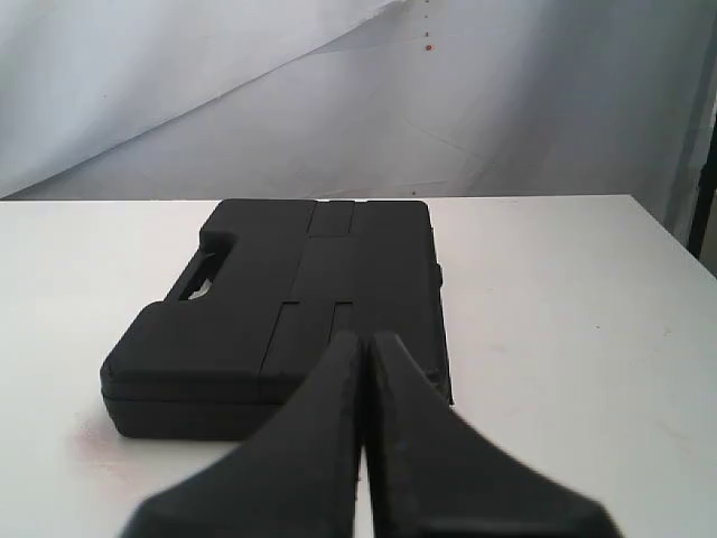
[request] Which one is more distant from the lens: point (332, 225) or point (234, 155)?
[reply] Point (234, 155).
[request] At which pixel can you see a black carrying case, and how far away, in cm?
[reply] (281, 304), 40 cm
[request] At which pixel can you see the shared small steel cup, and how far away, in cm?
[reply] No shared small steel cup in view, so I can't say.
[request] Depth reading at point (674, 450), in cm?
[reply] Approximately 35 cm.
